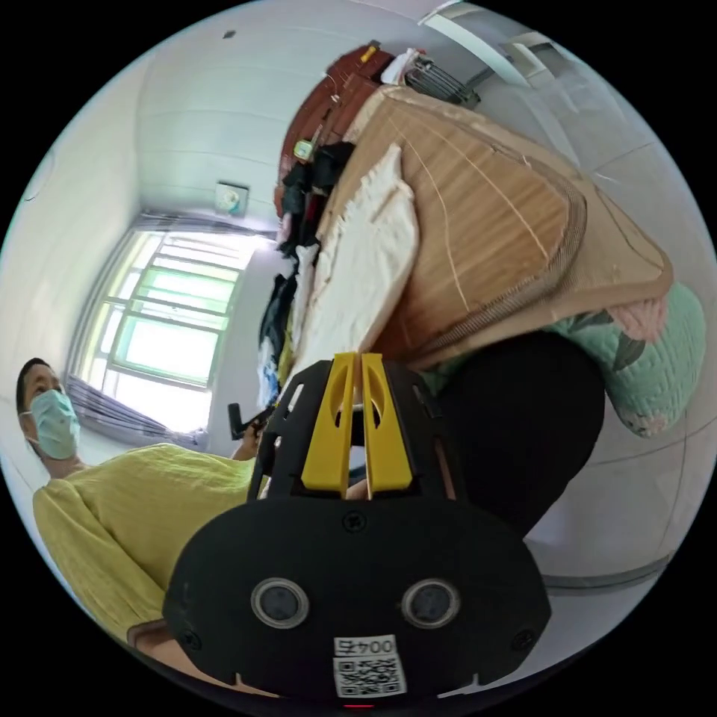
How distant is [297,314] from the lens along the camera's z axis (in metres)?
1.093

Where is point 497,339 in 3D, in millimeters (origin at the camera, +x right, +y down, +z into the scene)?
(106, -20, 143)

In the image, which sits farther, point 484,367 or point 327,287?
point 327,287

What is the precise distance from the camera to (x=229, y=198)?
6.613 ft

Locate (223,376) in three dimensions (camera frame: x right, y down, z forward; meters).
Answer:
(-1.612, 0.123, 2.148)

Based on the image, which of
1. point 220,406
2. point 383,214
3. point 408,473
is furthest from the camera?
point 220,406

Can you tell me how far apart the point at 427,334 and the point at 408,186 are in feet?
1.237

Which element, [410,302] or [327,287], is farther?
[327,287]

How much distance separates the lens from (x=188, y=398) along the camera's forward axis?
1.956 metres

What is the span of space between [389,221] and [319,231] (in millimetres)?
1196

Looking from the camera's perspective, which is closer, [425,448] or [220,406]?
[425,448]

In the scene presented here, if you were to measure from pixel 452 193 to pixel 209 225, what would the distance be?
364.8cm

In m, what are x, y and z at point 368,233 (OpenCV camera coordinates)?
(0.020, -0.350, 0.493)

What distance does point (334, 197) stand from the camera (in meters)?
1.229

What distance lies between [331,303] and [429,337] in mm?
504

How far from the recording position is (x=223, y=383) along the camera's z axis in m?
2.130

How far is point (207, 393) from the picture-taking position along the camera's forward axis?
208.6cm

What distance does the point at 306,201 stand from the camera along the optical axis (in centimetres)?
156.1

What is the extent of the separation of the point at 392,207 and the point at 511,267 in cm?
38.7

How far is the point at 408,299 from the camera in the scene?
0.229m

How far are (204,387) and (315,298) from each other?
212.7 cm

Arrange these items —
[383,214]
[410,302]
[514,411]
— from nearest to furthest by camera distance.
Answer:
[514,411], [410,302], [383,214]

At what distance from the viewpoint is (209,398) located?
2065 millimetres
